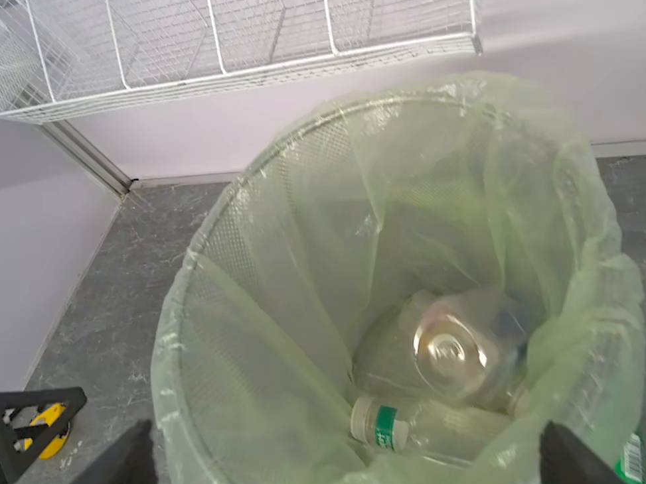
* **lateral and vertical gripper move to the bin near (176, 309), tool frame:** left: 4.2 inches, then down: 4.1 inches
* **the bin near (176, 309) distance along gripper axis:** 6.6 inches
